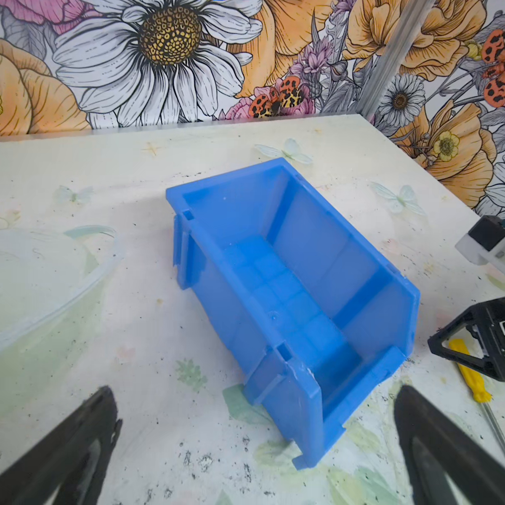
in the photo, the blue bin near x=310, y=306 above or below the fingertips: above
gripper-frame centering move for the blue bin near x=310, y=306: right by 7 cm, down by 14 cm
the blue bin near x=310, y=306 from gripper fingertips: 28 cm
